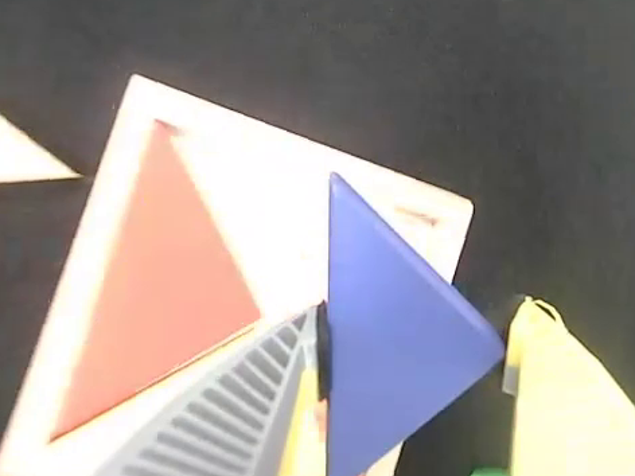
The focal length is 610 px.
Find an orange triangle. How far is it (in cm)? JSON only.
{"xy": [174, 299], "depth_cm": 19.2}
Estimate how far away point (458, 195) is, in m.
0.228
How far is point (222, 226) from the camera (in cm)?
19.9
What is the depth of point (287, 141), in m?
0.205
